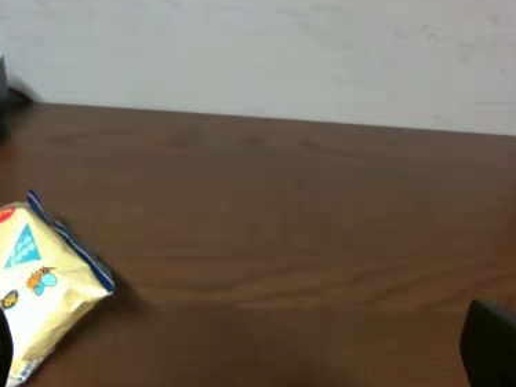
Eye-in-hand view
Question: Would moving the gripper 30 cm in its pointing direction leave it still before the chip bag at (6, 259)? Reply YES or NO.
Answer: NO

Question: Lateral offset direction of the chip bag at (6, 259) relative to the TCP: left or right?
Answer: left

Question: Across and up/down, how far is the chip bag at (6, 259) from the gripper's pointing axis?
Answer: 13.4 cm left, 8.3 cm down

